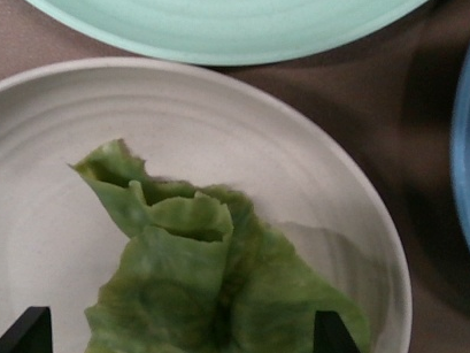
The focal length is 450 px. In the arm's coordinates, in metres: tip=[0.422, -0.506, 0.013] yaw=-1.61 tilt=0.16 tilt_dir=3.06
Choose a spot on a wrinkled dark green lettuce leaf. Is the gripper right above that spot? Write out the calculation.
Wrinkled dark green lettuce leaf: at (201, 319)
Spot straight below the gripper: (183, 332)
Error right in the picture ≈ 0.007 m
Error up in the picture ≈ 0.007 m
Picture right, in the arm's axes = (cos(yaw), sin(yaw)) = (cos(-1.61), sin(-1.61)) = (-0.039, -0.999)
Picture up, in the arm's axes = (-sin(yaw), cos(yaw)) = (0.999, -0.039)
Move = error right × picture right + error up × picture up = 0.007 × (-0.039, -0.999) + 0.007 × (0.999, -0.039) = (0.007, -0.007) m
Target = tip + move = (0.422, -0.506) + (0.007, -0.007) = (0.429, -0.513) m
Distance to move = √(0.007² + (-0.007)²) = 0.010 m
Lined up (within 0.02 m)? 0.010 < 0.02, so yes
